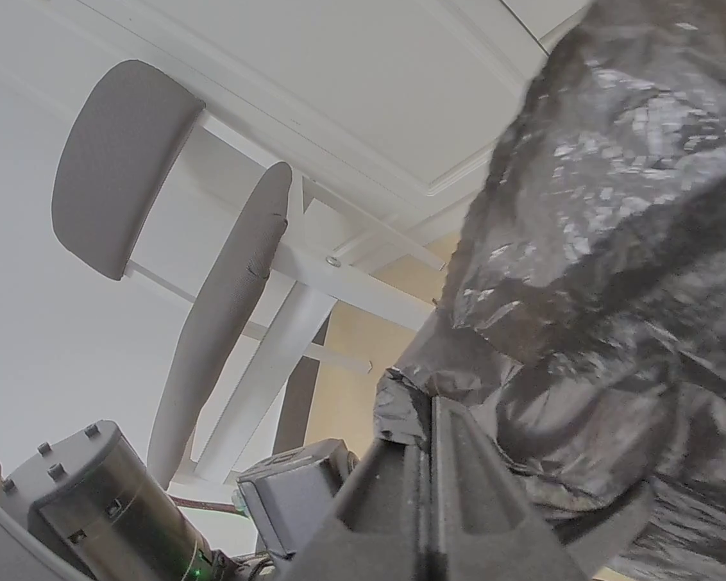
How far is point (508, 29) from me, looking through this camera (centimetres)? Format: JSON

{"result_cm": 31.7}

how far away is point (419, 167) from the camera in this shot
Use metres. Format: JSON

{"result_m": 0.590}

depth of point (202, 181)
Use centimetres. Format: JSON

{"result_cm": 76.6}

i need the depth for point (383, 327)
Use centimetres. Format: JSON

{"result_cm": 89.3}

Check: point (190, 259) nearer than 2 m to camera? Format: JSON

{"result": true}

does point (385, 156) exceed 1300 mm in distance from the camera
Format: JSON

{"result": false}

